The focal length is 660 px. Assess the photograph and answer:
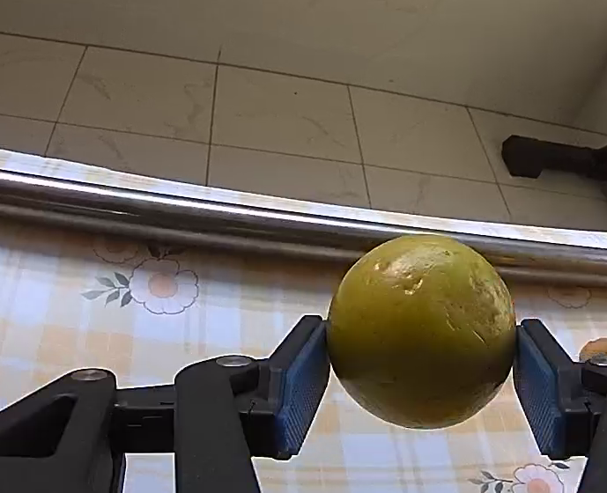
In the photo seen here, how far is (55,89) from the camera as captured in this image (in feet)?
3.848

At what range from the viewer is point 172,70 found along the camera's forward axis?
129.0cm

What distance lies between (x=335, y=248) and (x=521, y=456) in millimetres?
153

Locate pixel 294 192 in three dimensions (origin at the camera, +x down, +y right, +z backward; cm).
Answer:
(-9.3, -1.6, -114.1)

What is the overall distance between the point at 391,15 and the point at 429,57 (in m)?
0.137

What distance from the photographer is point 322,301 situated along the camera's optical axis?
0.362 metres

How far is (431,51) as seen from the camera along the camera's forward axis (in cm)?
131.7

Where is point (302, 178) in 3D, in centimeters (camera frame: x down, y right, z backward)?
(-12.1, -0.2, -116.9)

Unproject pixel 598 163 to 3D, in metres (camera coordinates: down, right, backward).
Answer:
(-0.171, 0.623, -1.290)

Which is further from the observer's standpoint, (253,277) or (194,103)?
(194,103)

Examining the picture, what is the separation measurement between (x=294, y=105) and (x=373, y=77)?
19.1cm

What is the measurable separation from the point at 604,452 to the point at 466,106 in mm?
1439

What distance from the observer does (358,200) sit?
116.4cm

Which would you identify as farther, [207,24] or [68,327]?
[207,24]

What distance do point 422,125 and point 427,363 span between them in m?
1.291

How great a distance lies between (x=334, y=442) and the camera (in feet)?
0.991

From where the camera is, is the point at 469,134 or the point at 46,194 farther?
the point at 469,134

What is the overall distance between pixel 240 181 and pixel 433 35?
0.517 metres

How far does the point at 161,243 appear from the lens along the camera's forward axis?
36.3 cm

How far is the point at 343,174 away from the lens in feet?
3.931

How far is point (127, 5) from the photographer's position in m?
1.235
